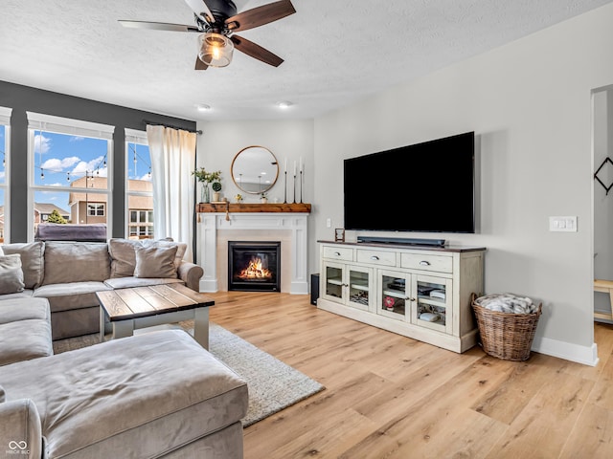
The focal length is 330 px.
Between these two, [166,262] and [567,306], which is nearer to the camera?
[567,306]

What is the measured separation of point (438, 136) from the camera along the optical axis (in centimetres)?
325

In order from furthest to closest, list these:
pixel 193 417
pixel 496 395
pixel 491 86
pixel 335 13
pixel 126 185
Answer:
pixel 126 185, pixel 491 86, pixel 335 13, pixel 496 395, pixel 193 417

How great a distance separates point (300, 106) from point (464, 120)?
2.11 m

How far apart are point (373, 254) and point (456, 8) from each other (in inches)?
83.6

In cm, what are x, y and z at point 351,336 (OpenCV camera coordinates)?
(40, 97, 295)

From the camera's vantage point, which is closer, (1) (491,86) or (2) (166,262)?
(1) (491,86)

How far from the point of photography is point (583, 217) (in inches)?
93.0

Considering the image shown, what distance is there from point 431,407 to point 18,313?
103 inches

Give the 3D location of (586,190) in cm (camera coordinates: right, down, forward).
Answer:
(203, -28, 236)

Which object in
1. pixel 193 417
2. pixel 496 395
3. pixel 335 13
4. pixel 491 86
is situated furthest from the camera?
pixel 491 86

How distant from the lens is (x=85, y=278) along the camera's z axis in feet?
11.0

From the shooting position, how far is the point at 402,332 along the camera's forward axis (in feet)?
9.74

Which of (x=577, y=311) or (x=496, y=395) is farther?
(x=577, y=311)

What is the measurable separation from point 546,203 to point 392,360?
1722 millimetres

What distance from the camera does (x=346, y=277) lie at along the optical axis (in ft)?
11.9

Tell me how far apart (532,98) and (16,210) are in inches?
209

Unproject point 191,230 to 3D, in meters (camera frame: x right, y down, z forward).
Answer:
(-1.71, 0.02, 4.83)

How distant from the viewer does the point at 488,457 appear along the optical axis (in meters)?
1.44

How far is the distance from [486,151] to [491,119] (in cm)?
28

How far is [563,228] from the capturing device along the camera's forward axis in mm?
2453

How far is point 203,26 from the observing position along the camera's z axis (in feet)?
7.02

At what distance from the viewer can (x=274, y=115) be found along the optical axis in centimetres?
473
